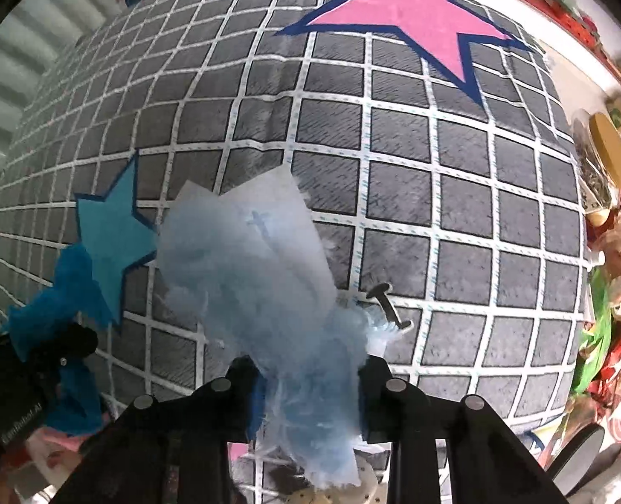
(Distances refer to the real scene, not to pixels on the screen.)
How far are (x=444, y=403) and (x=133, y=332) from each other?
6.97 inches

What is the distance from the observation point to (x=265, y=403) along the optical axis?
0.082 metres

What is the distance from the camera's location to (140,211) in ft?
0.471

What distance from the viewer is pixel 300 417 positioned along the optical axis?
0.078 m

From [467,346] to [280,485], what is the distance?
0.145 metres

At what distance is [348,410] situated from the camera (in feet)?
0.254

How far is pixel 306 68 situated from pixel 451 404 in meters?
0.183

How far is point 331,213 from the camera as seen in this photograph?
127 millimetres

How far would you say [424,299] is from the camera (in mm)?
119

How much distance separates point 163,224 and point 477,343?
185 mm

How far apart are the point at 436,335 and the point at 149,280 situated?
0.545ft

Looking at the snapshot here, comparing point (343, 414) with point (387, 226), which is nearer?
point (343, 414)

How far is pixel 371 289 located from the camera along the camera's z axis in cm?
12.3

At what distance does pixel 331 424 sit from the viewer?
0.247ft

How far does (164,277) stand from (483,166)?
19.0 centimetres

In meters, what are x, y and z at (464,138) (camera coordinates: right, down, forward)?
(0.087, -0.066, 0.120)

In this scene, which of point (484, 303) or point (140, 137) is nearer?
point (484, 303)

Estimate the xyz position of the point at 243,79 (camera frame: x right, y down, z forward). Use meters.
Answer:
(-0.043, -0.112, 0.140)

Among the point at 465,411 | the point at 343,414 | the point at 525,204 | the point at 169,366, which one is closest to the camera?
the point at 465,411

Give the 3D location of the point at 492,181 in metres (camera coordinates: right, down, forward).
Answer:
(0.101, -0.041, 0.117)

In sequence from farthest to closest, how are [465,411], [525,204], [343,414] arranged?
[525,204], [343,414], [465,411]

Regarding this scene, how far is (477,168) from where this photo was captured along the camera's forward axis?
0.389 feet
